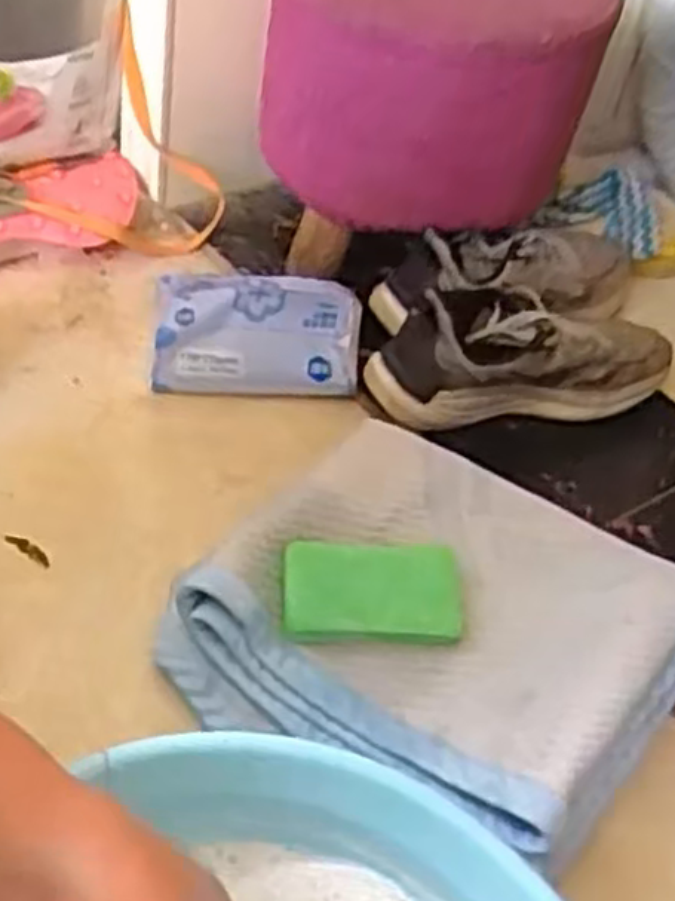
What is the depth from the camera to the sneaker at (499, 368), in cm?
86.8
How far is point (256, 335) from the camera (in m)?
0.839
